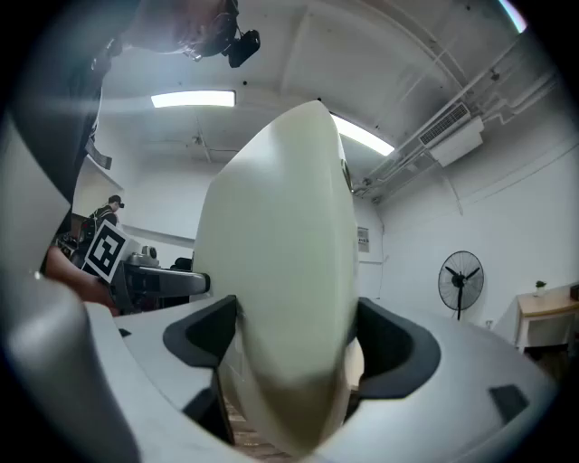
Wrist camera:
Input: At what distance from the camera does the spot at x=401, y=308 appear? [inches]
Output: 78.0in.
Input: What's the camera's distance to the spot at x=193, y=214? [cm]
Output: 204.5cm.
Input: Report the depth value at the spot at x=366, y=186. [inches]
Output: 105.1in.
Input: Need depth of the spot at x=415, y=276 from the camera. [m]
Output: 1.896m.
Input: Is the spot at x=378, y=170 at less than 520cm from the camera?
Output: Yes.
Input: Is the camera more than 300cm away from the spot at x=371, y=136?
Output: No.
